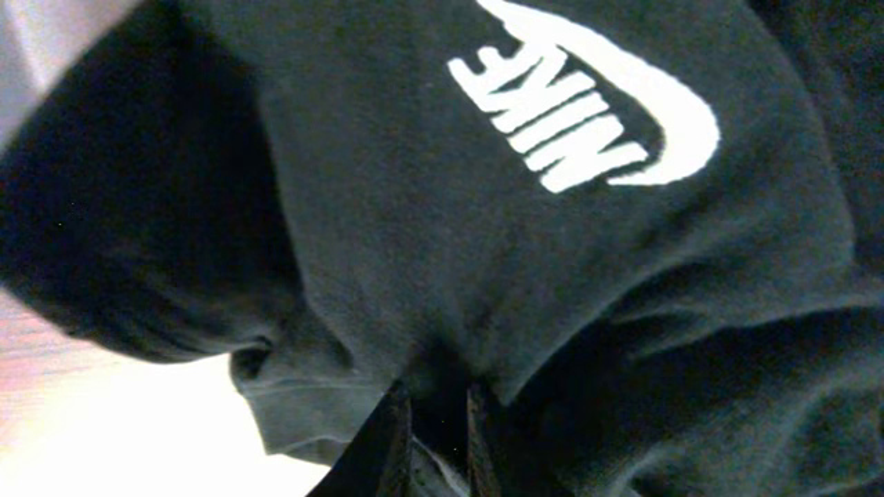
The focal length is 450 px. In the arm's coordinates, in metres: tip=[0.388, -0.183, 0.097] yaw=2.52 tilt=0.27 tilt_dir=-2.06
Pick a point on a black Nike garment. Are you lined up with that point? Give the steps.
Black Nike garment: at (554, 207)
Where the gripper would land: (441, 374)
Gap right in the picture ≈ 0.025 m
Gap up in the picture ≈ 0.042 m
Picture right, in the arm's axes = (cos(yaw), sin(yaw)) = (cos(2.52), sin(2.52)) = (-0.813, 0.582)
Picture up, in the arm's axes = (-sin(yaw), cos(yaw)) = (-0.582, -0.813)
Move = gap right * picture right + gap up * picture up = 0.025 * (-0.813, 0.582) + 0.042 * (-0.582, -0.813) = (-0.045, -0.020) m
New position = tip + move = (0.388, -0.183) + (-0.045, -0.020) = (0.343, -0.203) m
Length of the move = sqrt((-0.045)^2 + (-0.020)^2) = 0.049 m
Lined up (within 0.02 m)? 0.049 >= 0.02, so no
